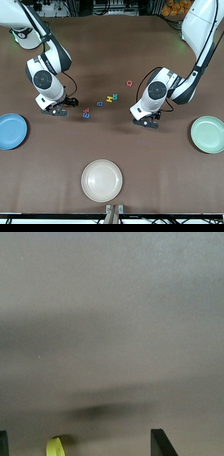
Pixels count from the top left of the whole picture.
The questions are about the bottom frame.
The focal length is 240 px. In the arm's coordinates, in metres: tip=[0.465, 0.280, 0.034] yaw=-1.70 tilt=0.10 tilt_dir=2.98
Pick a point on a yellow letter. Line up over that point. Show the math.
Yellow letter: at (55, 455)
Going straight down, the gripper lands at: (82, 406)
Offset right in the picture: about -0.021 m
Offset up in the picture: about -0.032 m
Picture right, in the arm's axes = (cos(yaw), sin(yaw)) = (cos(-1.70), sin(-1.70)) = (-0.129, -0.992)
Picture up, in the arm's axes = (-sin(yaw), cos(yaw)) = (0.992, -0.129)
Move = offset right * picture right + offset up * picture up = -0.021 * (-0.129, -0.992) + (-0.032) * (0.992, -0.129) = (-0.029, 0.025) m
Goal = tip + move = (0.465, 0.280) + (-0.029, 0.025) = (0.436, 0.305) m
Length of the move = sqrt((-0.029)^2 + 0.025^2) = 0.038 m
Lined up before moving (within 0.02 m)? 0.038 >= 0.02, so no
